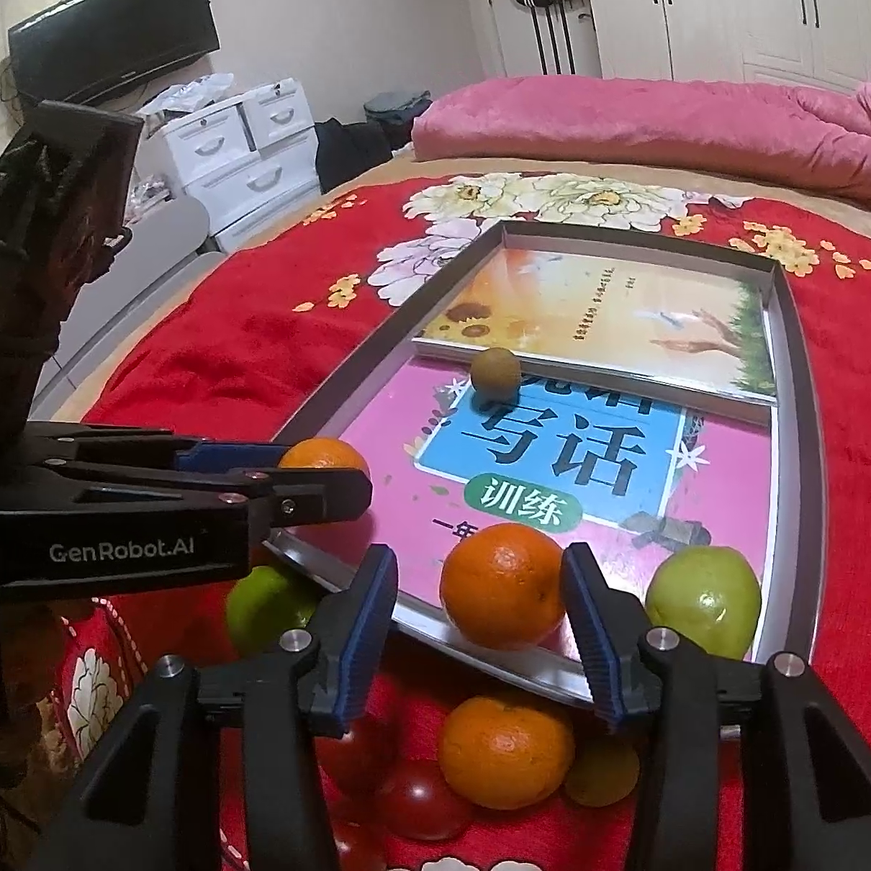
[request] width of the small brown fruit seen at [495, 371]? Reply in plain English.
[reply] The true width of the small brown fruit seen at [495, 371] is 0.025 m.
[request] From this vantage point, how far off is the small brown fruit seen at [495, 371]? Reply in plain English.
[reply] The camera sees the small brown fruit seen at [495, 371] at a depth of 0.212 m.
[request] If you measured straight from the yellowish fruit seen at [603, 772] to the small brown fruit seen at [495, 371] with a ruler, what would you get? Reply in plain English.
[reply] The estimated distance from the small brown fruit seen at [495, 371] to the yellowish fruit seen at [603, 772] is 0.176 m.
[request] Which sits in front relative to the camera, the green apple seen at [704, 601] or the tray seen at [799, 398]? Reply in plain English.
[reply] Comparing the green apple seen at [704, 601] and the tray seen at [799, 398], the smaller distance from the camera belongs to the green apple.
